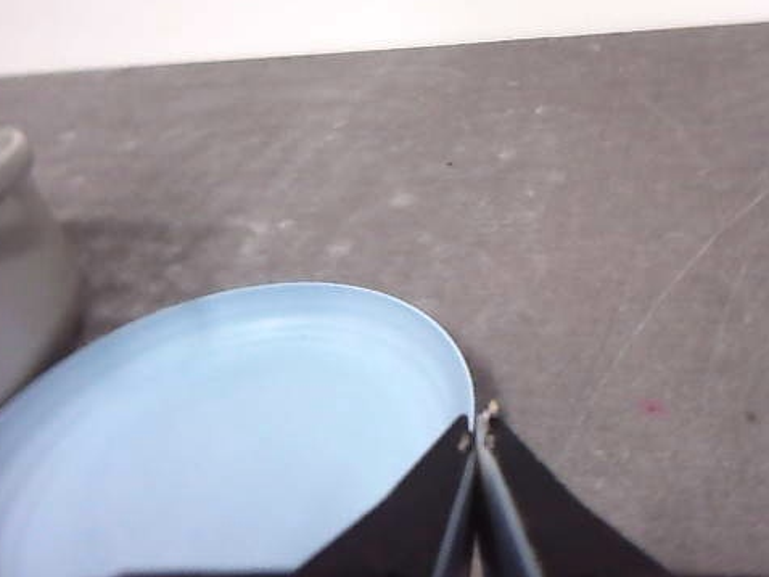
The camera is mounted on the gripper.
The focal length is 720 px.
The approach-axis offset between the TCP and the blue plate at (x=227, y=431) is 15 cm.
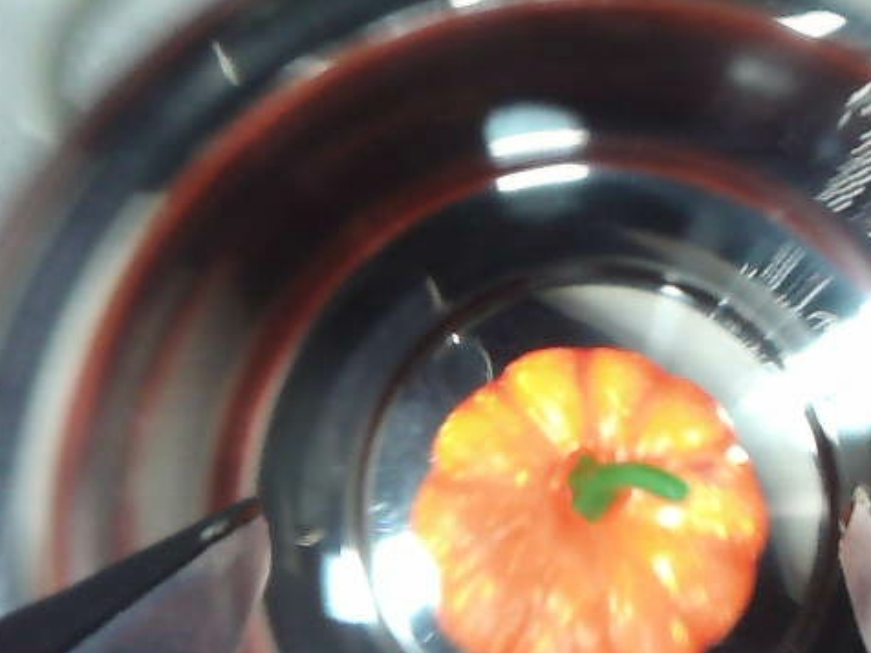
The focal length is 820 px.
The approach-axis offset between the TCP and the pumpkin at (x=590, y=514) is 3 cm.
